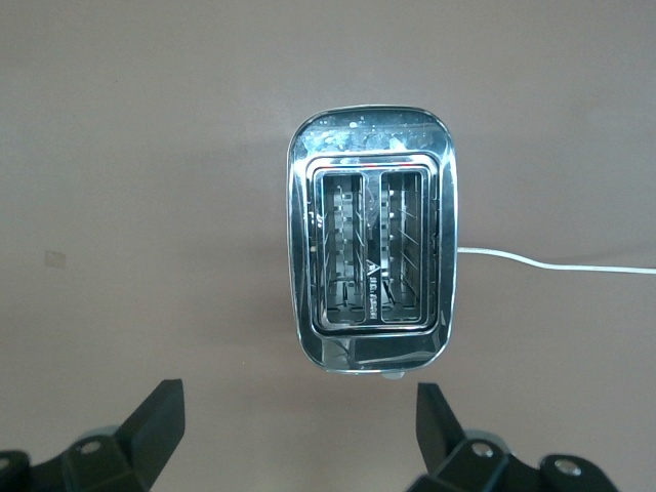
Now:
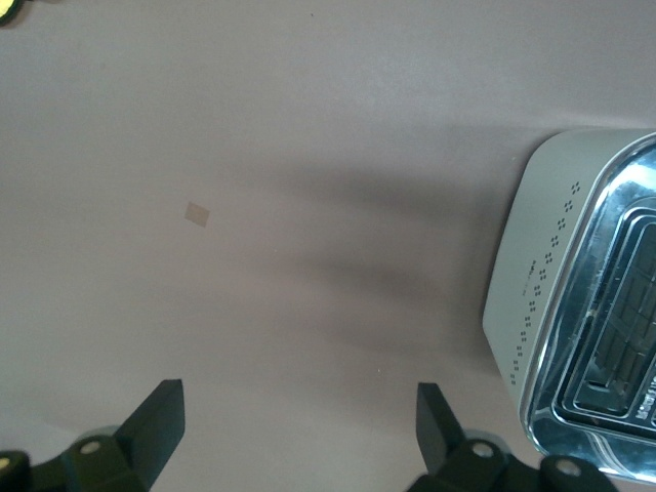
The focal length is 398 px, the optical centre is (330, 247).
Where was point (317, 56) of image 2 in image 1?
[128, 112]
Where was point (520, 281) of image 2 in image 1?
hidden
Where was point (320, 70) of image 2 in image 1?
[133, 121]
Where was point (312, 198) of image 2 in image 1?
[150, 224]
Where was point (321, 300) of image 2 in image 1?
[178, 311]
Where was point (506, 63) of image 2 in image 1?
[270, 92]
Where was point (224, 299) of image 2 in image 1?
[95, 331]
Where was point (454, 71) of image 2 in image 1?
[234, 105]
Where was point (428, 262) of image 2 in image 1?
[257, 258]
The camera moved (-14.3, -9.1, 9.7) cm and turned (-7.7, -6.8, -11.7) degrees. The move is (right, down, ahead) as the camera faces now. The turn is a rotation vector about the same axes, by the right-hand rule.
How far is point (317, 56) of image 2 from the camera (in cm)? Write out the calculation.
In image 1: (128, 112)
Lens distortion: small
With the camera's turn undone = (128, 112) rotated by (7.7, 6.8, 11.7) degrees = (210, 23)
Parallax in x = 210 - 317 = -107 px
Pixels from centre = 210 - 330 = -120 px
Depth = (focal length · move right - pixels from centre · move ahead) / parallax = (398 · (-14.3) - (-120) · 9.7) / (-107) = (-5691.4 - (-1164)) / (-107) = -4527.4 / (-107) = 42.3 cm
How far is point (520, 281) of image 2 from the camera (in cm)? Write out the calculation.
In image 1: hidden, so can't triangulate
Depth ≈ 34.2 cm
